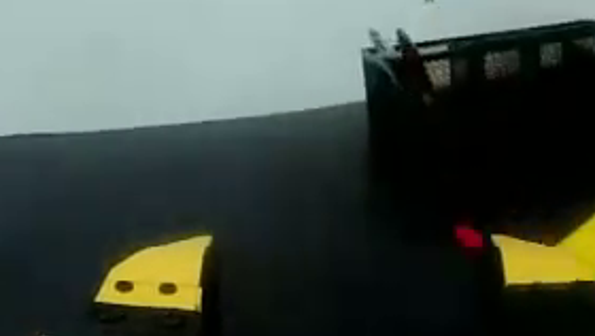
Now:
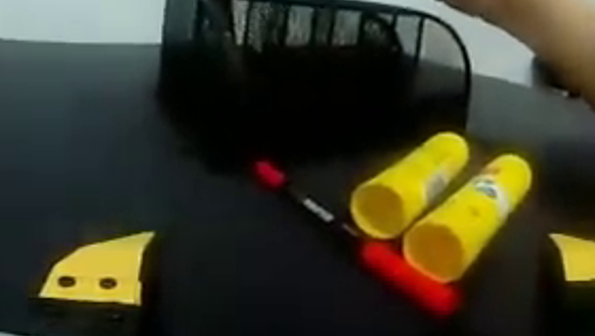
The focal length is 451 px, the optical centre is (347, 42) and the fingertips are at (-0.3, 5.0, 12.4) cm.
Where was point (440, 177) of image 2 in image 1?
out of view
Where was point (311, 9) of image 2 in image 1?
[513, 51]
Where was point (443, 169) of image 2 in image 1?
out of view
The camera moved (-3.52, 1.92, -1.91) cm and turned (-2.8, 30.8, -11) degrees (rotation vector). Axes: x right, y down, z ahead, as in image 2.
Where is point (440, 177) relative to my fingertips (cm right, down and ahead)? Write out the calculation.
Same point in image 1: out of view, so can't triangulate
Depth by eye ≈ 23.0 cm
Right of the camera ≈ 5.0 cm
Down from the camera ≈ 7.2 cm
Offset = (right, down, depth) - fingertips = (5.0, 7.2, 23.0) - (-0.3, 5.0, 12.4) = (5.3, 2.2, 10.6) cm
Between the fingers? no
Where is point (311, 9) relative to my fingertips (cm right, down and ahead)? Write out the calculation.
Same point in image 1: (513, 51)
Lens distortion: too large to triangulate
Depth by eye ≈ 34.7 cm
Right of the camera = (x - centre x) · depth / focal length = (311 - 347) · 34.7 / 451 = -2.8 cm
Down from the camera = (y - centre y) · depth / focal length = (9 - 42) · 34.7 / 451 = -2.5 cm
Offset = (right, down, depth) - fingertips = (-2.8, -2.5, 34.7) - (-0.3, 5.0, 12.4) = (-2.5, -7.5, 22.3) cm
Between the fingers? no
